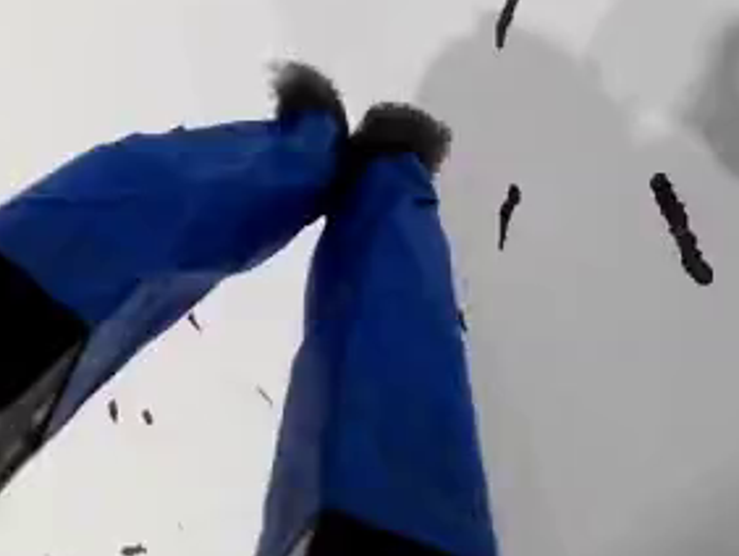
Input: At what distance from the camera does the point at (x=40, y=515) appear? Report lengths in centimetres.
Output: ~25.2 centimetres.
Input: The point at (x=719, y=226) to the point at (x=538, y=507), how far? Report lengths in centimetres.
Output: ~5.1 centimetres.
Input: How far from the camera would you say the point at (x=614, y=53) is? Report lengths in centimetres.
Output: ~17.0 centimetres.
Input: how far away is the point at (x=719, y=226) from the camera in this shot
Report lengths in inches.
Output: ~6.6 inches.
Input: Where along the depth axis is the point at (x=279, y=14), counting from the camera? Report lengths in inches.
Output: ~7.8 inches.
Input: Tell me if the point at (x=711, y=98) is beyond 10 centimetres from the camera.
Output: Yes.
